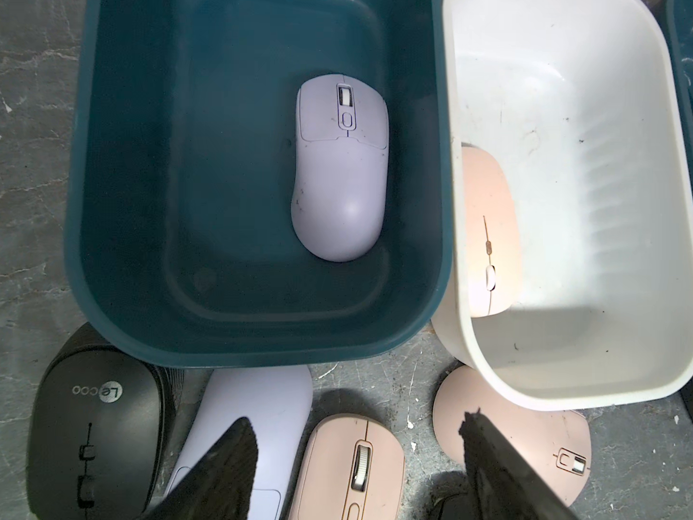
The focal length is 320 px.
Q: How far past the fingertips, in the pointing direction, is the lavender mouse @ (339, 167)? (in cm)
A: 12.1
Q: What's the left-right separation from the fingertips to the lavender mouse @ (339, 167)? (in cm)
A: left 1.2
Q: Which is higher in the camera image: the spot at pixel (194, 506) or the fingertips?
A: the fingertips
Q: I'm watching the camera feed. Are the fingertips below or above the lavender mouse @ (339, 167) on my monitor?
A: below
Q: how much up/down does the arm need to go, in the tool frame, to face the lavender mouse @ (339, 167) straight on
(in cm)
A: up 4.9
